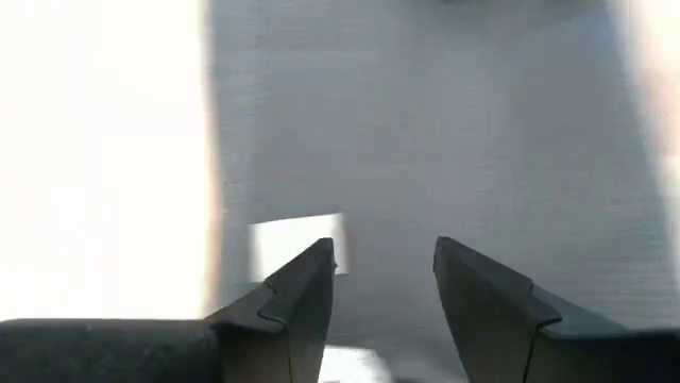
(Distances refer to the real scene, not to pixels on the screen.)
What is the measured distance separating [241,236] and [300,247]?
1.24 inches

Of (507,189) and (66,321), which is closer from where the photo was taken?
(66,321)

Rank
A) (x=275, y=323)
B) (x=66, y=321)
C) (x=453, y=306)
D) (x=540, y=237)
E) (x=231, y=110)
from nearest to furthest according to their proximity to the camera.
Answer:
(x=66, y=321)
(x=275, y=323)
(x=453, y=306)
(x=540, y=237)
(x=231, y=110)

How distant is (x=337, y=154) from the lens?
0.562 ft

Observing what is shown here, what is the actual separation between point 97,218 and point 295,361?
0.183 meters

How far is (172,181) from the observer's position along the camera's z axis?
0.187 metres

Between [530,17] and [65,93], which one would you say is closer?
[530,17]

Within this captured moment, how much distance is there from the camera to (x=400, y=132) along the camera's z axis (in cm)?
16.7

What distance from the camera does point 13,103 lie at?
224 mm

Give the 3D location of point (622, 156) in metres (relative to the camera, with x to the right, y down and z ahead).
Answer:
(0.119, -0.016, 0.144)

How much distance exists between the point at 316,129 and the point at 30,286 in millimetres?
184

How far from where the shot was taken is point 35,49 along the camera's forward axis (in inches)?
9.07

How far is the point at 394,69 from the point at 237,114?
0.087 metres

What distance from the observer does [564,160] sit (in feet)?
0.489

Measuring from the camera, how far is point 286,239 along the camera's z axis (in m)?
0.167

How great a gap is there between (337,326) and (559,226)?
10.5 cm

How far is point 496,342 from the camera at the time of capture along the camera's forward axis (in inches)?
2.67

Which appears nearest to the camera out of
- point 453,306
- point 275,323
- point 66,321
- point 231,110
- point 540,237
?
point 66,321

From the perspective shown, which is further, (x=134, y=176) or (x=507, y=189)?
(x=134, y=176)

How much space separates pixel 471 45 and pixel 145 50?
0.191 meters

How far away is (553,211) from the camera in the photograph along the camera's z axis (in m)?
0.146

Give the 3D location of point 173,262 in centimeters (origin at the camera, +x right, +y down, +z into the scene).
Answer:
(-8.7, 3.5, 17.7)

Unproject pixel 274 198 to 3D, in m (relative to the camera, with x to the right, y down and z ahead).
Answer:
(-0.034, 0.002, 0.173)
